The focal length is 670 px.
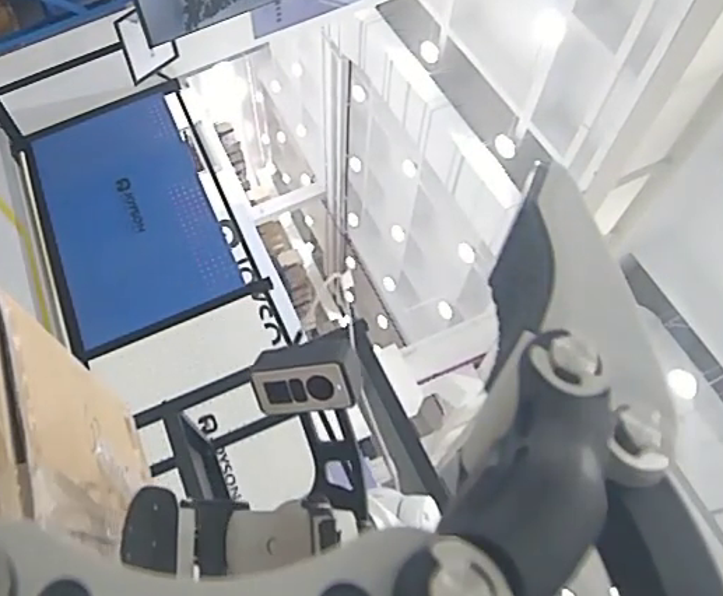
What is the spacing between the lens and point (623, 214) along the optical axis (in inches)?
231.80

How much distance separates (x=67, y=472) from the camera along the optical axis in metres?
0.355

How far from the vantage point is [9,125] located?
3.644 m

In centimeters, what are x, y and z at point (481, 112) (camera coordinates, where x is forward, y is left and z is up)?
(565.5, -100.5, 151.3)

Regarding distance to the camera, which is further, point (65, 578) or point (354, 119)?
point (354, 119)

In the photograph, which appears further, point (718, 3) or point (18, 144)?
point (718, 3)

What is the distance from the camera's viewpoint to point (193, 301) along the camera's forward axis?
11.619 ft

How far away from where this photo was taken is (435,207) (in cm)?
621.3

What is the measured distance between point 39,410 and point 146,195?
359.9 cm

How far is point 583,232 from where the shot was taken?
11.4 centimetres

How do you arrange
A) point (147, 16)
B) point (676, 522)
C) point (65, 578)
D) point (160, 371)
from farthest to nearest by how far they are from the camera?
point (160, 371) > point (147, 16) > point (676, 522) > point (65, 578)

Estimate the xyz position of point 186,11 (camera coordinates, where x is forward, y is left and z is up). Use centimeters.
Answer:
(293.3, 80.0, 133.7)

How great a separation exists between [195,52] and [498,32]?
2.646m

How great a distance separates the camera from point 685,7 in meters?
4.644

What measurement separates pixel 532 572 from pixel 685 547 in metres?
0.024

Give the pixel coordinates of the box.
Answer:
[10,399]

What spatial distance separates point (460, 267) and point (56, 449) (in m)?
6.046

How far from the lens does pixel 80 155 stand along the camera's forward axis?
3814 mm
